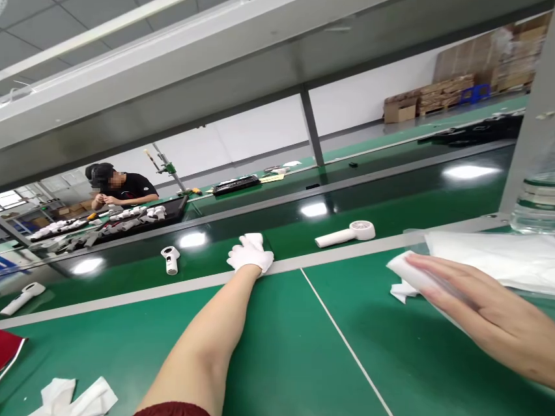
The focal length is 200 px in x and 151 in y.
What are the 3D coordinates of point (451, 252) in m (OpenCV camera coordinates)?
(0.271, 0.099, 0.417)

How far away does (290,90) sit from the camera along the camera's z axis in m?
1.007

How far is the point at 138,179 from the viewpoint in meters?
1.453

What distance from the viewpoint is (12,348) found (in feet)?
0.904

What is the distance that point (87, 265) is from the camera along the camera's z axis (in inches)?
123.67

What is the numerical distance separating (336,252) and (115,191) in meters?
1.727

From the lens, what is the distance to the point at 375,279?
1.255 feet

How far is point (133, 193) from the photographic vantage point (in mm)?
1500

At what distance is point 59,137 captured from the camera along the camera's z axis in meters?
0.888

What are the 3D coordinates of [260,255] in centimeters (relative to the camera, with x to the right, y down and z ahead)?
(-3.8, 13.4, 43.8)

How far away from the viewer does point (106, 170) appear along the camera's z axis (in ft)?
4.150

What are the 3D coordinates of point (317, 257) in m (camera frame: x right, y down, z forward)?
(0.076, 0.137, 0.453)

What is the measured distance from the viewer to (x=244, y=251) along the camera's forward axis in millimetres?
456

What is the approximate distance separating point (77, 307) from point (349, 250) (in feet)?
2.046
